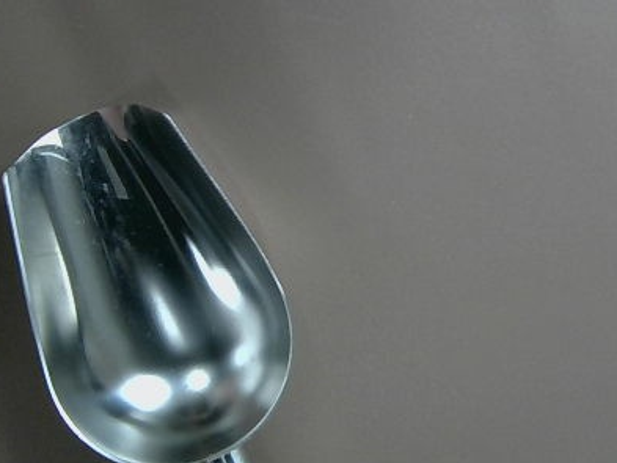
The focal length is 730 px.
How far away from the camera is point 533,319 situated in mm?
348

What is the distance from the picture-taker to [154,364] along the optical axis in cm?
30.7

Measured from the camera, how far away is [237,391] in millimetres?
311

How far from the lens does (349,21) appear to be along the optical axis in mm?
315

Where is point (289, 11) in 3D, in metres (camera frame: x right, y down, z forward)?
(-0.008, -0.095, 0.312)

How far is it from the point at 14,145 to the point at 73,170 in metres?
0.033

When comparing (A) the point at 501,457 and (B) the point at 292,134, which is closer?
(B) the point at 292,134

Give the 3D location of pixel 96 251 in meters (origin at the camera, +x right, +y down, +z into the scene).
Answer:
(-0.085, 0.008, 0.304)

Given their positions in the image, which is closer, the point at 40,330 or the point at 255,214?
the point at 40,330

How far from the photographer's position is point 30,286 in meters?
0.303

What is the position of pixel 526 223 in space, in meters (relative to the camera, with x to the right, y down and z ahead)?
(0.104, -0.004, 0.338)

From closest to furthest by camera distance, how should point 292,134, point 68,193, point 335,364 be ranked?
point 68,193 → point 292,134 → point 335,364

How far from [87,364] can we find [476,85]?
0.670ft

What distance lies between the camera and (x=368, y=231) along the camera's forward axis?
334mm

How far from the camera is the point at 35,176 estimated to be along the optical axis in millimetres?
301

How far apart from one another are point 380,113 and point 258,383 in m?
0.129

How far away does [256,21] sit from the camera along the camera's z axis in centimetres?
31.2

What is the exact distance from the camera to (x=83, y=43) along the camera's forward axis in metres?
0.310

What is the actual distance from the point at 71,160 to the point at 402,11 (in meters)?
0.154

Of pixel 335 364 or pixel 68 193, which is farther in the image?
pixel 335 364

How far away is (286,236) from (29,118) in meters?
0.119

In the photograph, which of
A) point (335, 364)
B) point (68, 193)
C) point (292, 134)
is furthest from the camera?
point (335, 364)

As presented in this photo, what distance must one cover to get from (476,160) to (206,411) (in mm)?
161
